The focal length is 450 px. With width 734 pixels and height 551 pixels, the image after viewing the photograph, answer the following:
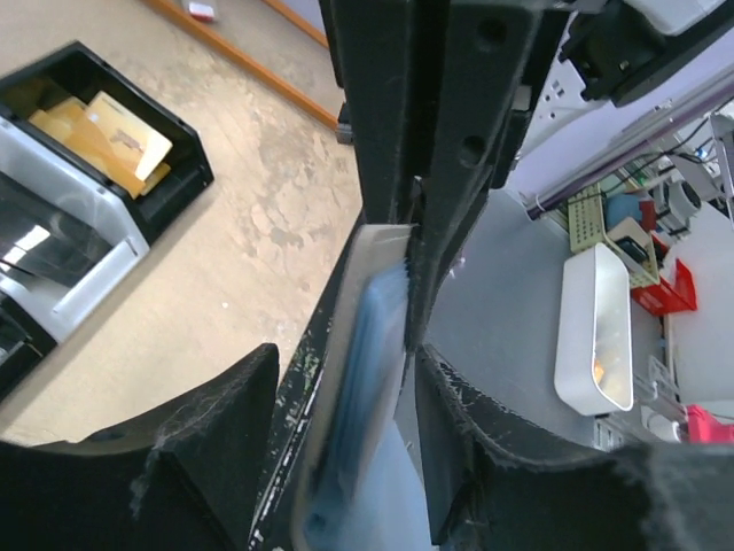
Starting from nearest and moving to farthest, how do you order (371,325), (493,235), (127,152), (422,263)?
1. (371,325)
2. (422,263)
3. (127,152)
4. (493,235)

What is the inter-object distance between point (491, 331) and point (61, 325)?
582mm

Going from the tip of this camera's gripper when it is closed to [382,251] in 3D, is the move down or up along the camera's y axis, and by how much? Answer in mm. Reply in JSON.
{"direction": "up", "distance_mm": 32}

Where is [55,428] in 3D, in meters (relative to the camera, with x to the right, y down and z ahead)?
(-0.272, 0.128, 0.378)

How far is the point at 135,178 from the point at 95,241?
0.08 m

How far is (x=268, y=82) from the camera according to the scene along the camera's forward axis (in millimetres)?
667

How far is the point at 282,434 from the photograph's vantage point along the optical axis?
1.591ft

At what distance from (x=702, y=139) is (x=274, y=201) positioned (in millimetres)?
724

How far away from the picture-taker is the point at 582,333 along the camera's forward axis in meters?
0.77

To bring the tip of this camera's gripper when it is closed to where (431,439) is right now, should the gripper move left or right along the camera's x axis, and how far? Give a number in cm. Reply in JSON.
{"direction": "right", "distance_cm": 2.3}

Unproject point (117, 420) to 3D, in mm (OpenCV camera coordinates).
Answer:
(-234, 129, 405)

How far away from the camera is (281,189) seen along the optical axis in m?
0.61

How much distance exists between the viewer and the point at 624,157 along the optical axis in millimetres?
798

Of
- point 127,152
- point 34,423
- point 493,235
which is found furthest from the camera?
point 493,235

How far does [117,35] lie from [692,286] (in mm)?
3424

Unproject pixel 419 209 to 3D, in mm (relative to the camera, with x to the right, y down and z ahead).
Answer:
(15, -23, 149)

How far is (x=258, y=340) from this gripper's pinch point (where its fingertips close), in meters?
0.39

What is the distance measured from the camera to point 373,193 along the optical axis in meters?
0.14

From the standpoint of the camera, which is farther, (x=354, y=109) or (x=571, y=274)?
(x=571, y=274)

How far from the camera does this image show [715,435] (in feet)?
2.89

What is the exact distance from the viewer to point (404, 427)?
22.13 inches

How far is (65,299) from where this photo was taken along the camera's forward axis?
0.38 metres

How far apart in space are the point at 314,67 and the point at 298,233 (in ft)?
1.09

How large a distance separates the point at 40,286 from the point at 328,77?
1.821ft

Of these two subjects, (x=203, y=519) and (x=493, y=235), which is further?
(x=493, y=235)

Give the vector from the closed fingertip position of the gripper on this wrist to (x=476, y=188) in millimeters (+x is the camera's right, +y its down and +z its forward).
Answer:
(46, -58, 16)

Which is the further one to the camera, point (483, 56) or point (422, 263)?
point (422, 263)
